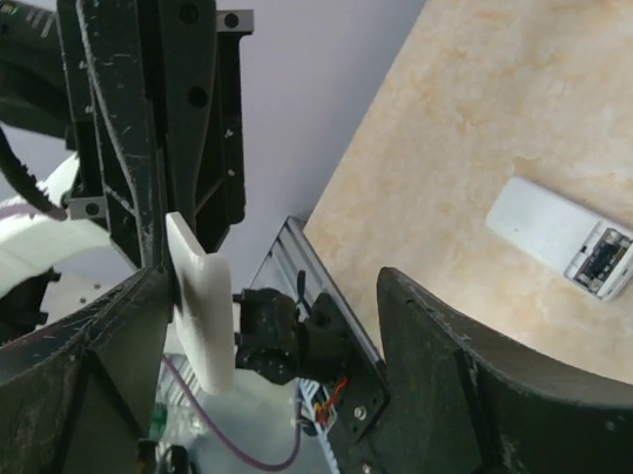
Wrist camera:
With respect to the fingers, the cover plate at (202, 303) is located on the left.
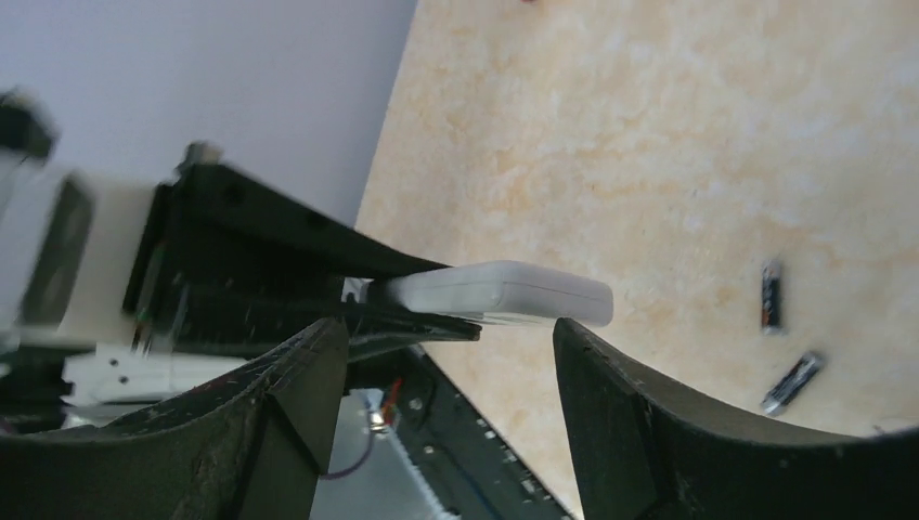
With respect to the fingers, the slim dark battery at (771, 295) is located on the right.
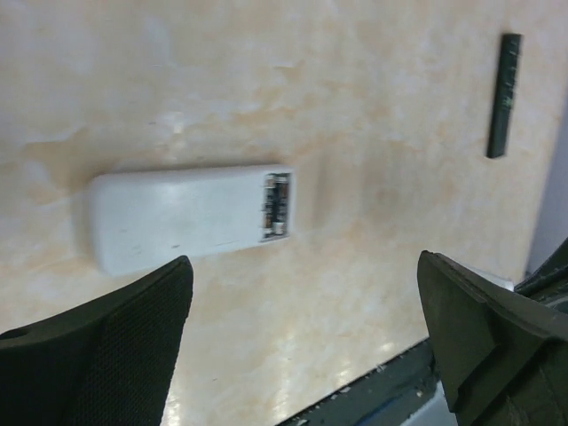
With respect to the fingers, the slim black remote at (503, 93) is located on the right.
